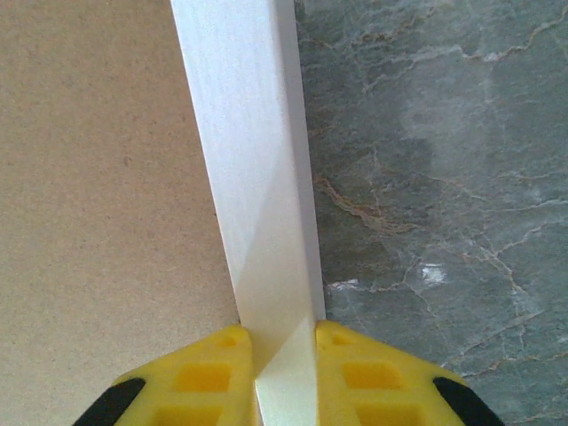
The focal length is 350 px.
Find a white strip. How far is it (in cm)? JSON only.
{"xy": [240, 44], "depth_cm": 6.8}
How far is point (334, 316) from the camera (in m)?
0.112
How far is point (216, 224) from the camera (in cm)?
10.6
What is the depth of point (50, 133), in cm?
10.2
